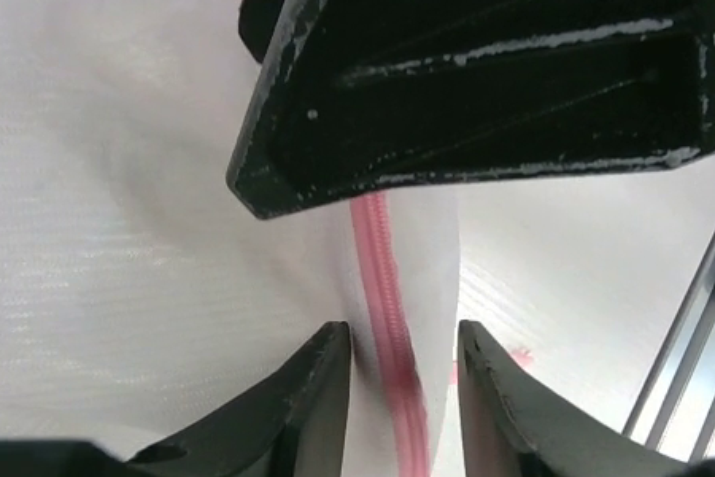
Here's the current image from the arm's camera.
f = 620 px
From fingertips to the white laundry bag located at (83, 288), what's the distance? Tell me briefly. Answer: 6.1 in away.
